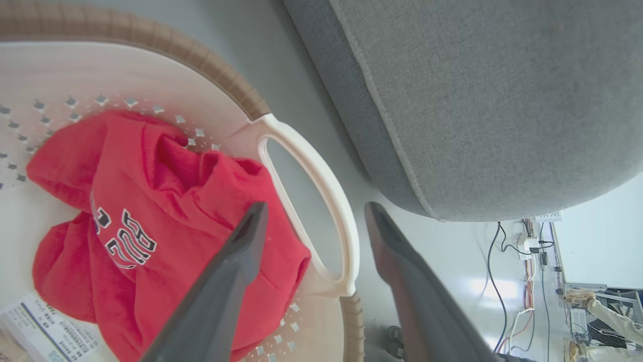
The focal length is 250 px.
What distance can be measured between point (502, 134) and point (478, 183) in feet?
0.184

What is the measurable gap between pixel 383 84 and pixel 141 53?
21.7 centimetres

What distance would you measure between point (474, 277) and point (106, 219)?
70.5 centimetres

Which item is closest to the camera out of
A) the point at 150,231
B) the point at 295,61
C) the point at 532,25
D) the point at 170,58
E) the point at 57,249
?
the point at 170,58

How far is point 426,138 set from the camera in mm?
260

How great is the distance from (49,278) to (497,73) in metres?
0.370

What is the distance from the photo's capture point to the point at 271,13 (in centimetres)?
34.4

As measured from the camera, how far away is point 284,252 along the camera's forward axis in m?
0.123

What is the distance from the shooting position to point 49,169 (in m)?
0.134

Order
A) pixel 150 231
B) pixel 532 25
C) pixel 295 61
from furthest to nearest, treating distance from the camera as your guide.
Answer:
pixel 295 61 → pixel 532 25 → pixel 150 231

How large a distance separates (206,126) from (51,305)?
0.160 meters

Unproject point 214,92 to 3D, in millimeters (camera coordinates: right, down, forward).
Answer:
(-51, -40, 118)

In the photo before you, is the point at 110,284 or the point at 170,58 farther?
the point at 110,284

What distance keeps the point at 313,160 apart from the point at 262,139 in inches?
1.25

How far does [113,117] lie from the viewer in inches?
4.93

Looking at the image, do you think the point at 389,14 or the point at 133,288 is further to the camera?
the point at 389,14

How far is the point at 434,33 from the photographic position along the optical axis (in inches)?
8.43

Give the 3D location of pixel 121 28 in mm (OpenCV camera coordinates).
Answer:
(-73, -54, 87)

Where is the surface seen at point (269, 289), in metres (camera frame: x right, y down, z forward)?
(-0.026, 0.058, 0.123)

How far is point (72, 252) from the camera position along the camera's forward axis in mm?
154

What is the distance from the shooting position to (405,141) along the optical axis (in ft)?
0.895

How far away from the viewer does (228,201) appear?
118mm

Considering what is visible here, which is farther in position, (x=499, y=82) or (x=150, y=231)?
(x=499, y=82)
